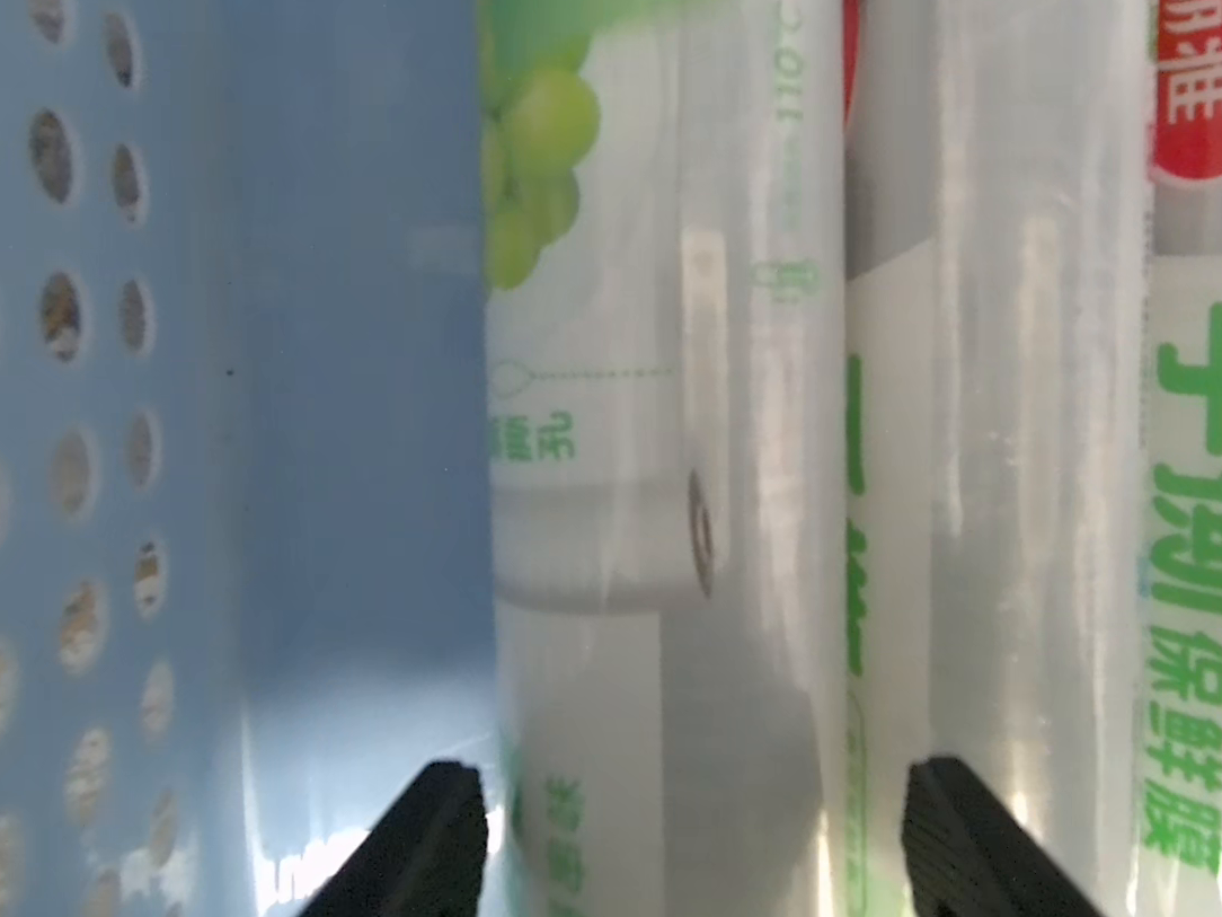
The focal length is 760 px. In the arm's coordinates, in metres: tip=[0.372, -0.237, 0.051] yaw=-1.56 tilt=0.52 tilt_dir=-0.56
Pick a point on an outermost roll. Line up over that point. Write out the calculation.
Outermost roll: at (658, 448)
Where the gripper would land: (697, 811)
Gap right in the picture ≈ -0.006 m
Gap up in the picture ≈ 0.044 m
Picture right, in the arm's axes = (cos(yaw), sin(yaw)) = (cos(-1.56), sin(-1.56)) = (0.011, -1.000)
Picture up, in the arm's axes = (-sin(yaw), cos(yaw)) = (1.000, 0.011)
Move = gap right · picture right + gap up · picture up = -0.006 · (0.011, -1.000) + 0.044 · (1.000, 0.011) = (0.044, 0.006) m
New position = tip + move = (0.372, -0.237) + (0.044, 0.006) = (0.416, -0.231) m
Length of the move = √(0.044² + 0.006²) = 0.044 m
Lined up before moving (within 0.02 m)? 0.044 ≥ 0.02, so no
